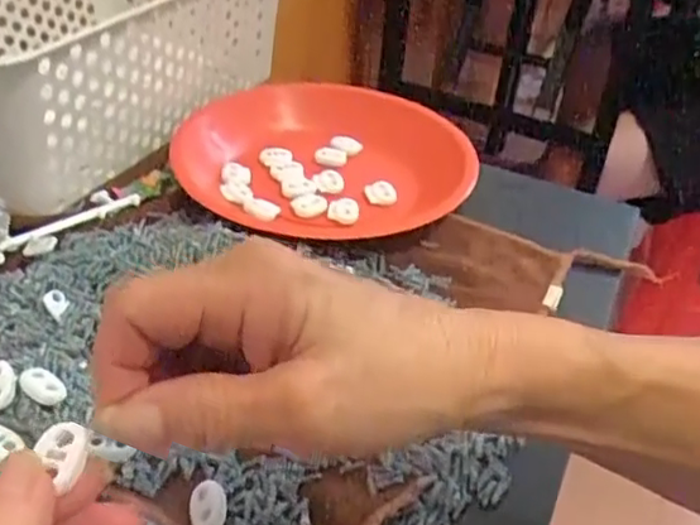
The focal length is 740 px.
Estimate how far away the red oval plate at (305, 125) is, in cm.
50.6
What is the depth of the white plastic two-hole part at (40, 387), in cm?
33.0
